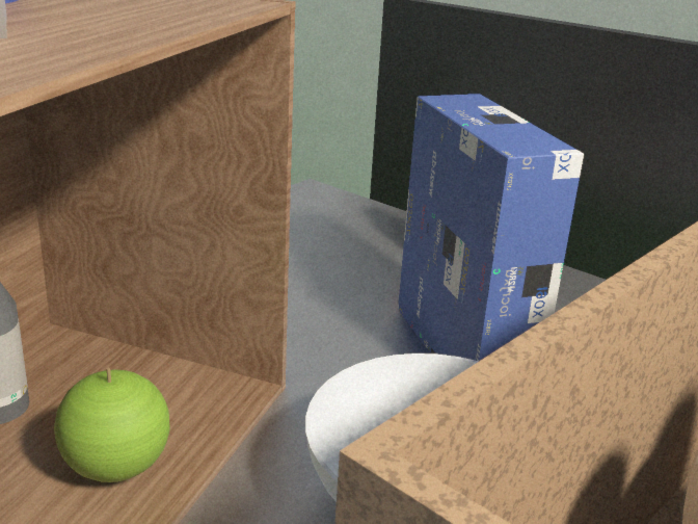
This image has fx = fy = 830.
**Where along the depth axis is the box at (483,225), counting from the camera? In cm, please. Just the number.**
62.3

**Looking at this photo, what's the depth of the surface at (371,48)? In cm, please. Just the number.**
274.3

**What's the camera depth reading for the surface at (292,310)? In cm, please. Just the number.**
79.9

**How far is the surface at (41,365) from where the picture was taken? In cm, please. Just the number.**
67.6

